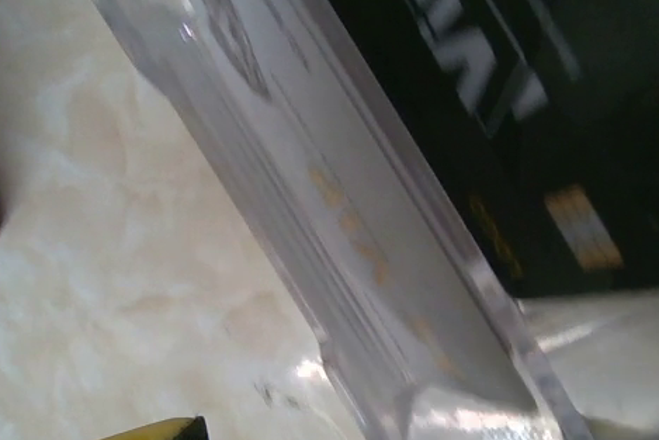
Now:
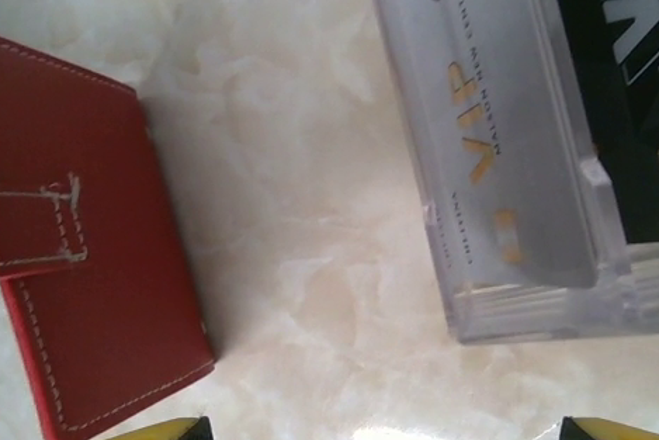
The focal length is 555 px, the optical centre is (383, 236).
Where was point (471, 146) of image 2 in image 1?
moved
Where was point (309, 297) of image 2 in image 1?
[73, 126]
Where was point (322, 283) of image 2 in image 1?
[81, 106]
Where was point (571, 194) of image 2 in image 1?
moved
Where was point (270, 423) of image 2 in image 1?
[67, 283]
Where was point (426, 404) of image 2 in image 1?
[206, 218]
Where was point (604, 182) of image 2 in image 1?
moved
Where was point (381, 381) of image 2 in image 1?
[159, 204]
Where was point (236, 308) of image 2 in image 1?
[6, 160]
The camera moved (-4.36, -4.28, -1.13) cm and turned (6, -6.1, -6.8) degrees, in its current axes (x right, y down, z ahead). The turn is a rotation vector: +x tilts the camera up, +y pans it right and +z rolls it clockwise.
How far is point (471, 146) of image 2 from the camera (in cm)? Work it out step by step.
Match in image 1: it moved, so can't triangulate
Estimated depth ~ 11.9 cm
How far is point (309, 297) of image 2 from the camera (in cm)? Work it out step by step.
Match in image 1: (73, 126)
Lens distortion: small
Without the rotation = (73, 126) rotated by (-6, 6.1, 6.8) degrees = (161, 159)
Shift in x = 161 - 309 = -148 px
Pixels from centre = 161 - 383 = -222 px
Depth = (focal length * move right - pixels from centre * move ahead) / shift = (555 * (-4.36) - (-222) * (-1.13)) / (-148) = (-2419.8 - 250.86) / (-148) = -2670.66 / (-148) = 18.0 cm
